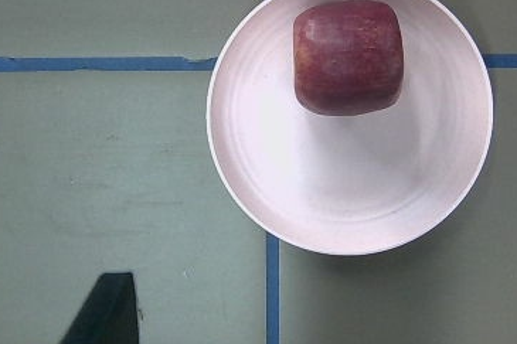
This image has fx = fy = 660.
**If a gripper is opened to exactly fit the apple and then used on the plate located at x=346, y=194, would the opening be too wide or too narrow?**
too narrow

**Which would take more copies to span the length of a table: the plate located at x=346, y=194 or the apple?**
the apple

